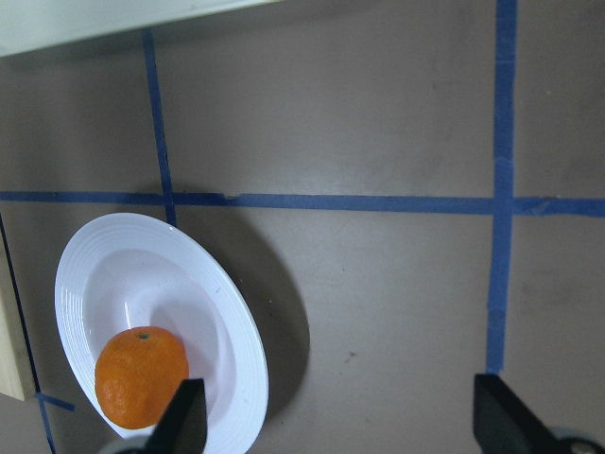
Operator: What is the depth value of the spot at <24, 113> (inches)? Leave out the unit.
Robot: 15.7
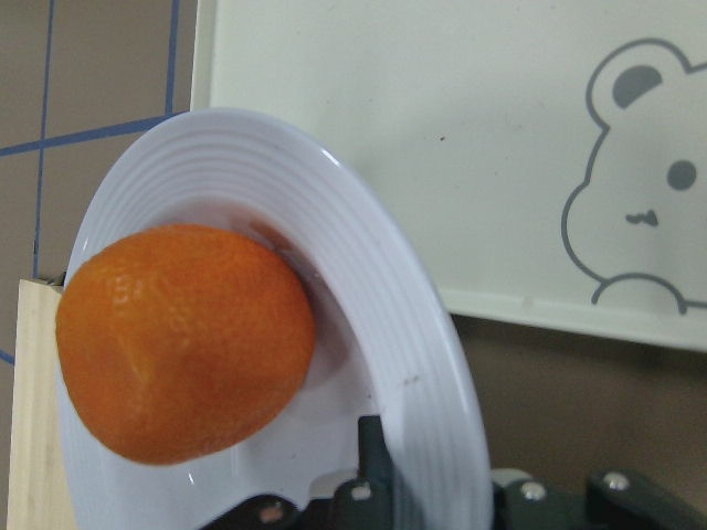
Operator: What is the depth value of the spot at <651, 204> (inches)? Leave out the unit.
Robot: 7.5
